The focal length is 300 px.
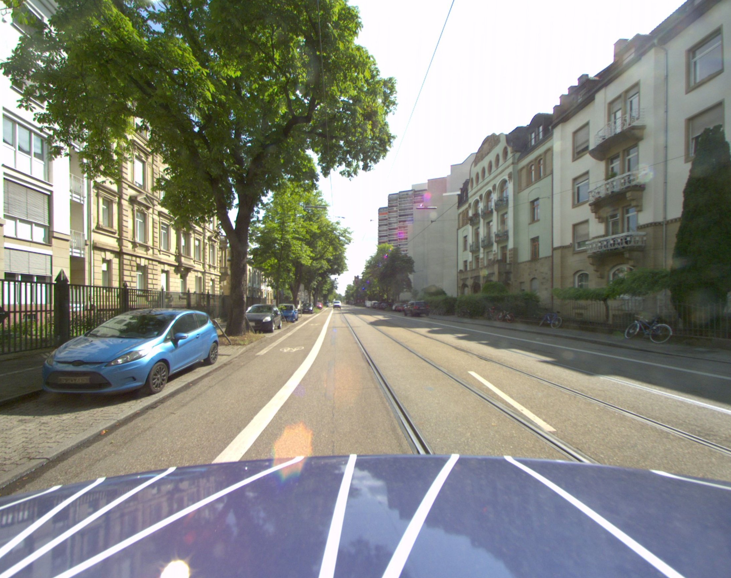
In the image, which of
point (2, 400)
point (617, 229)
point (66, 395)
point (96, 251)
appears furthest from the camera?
point (617, 229)

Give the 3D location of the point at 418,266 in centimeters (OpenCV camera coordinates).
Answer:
(1264, -517, 7382)

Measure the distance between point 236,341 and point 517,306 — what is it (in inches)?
872

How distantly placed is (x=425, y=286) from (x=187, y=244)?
48039mm

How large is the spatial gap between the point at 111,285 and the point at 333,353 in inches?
685

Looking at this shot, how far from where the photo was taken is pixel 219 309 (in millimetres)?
20654

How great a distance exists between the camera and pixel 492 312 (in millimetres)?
23234

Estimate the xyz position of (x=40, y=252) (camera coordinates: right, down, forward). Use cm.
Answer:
(-1539, -172, 1374)

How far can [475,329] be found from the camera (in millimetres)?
18173

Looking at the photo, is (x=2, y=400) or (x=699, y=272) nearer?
(x=2, y=400)

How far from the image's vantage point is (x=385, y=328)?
59.3 feet

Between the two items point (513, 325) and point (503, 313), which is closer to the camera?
point (513, 325)

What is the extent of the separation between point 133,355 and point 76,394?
868mm

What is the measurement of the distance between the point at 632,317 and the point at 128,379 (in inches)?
807

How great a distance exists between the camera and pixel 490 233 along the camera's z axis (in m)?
36.4

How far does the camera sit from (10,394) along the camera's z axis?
16.0 ft

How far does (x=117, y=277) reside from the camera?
61.5 ft

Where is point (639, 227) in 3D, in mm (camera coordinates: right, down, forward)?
(15793, -3474, 18304)

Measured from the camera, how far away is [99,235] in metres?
17.5

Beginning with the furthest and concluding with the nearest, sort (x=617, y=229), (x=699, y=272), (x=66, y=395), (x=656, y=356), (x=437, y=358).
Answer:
(x=617, y=229), (x=699, y=272), (x=656, y=356), (x=437, y=358), (x=66, y=395)

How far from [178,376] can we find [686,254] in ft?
53.4

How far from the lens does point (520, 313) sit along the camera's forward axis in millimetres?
24883

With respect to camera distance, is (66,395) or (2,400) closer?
(66,395)
